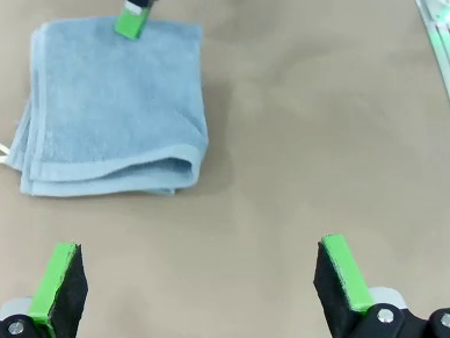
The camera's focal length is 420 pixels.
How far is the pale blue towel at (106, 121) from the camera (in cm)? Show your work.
Actual size ~ 16.5 cm
Edges: (103, 17), (109, 193)
Size in the image = sqrt((109 - 103)**2 + (193 - 17)**2) = 176 px
Distance from the camera = focal length * actual size / size in the image = 420 * 16.5 / 176 = 39.4 cm
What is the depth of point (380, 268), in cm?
33.7
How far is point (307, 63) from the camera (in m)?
0.455
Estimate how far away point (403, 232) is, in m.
0.354
